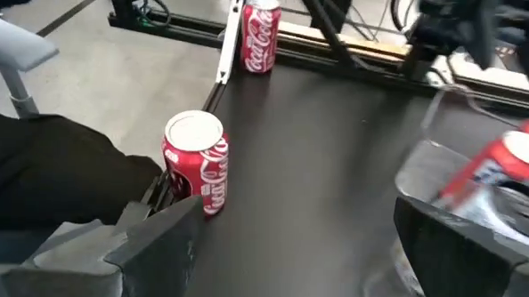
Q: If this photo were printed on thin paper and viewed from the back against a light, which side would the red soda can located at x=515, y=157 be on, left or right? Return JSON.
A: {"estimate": "left"}
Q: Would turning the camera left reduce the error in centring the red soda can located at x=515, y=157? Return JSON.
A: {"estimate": "no"}
